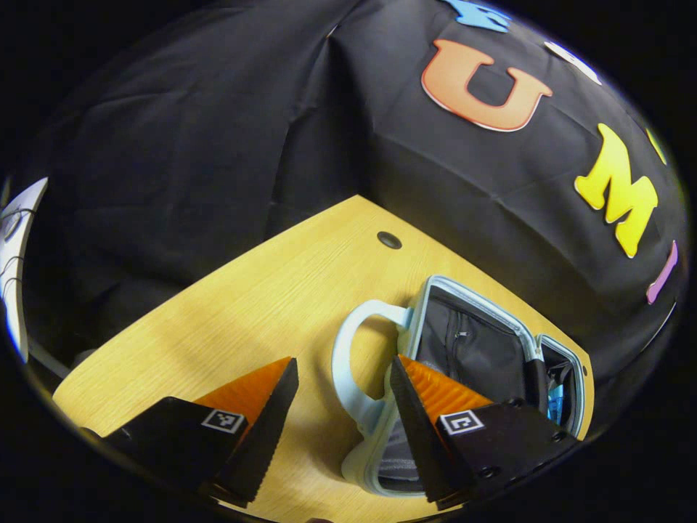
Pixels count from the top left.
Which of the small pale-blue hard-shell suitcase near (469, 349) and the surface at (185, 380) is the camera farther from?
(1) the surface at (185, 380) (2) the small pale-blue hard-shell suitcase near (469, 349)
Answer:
2
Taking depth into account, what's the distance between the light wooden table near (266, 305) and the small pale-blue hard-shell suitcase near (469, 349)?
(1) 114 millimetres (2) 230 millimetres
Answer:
2
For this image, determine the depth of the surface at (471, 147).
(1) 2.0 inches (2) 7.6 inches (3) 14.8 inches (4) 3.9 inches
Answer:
3
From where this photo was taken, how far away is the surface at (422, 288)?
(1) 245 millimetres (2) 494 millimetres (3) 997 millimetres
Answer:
1
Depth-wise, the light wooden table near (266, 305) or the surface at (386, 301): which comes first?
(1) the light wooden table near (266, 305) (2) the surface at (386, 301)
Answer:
1
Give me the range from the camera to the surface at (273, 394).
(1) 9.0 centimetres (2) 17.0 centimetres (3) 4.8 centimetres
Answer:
1
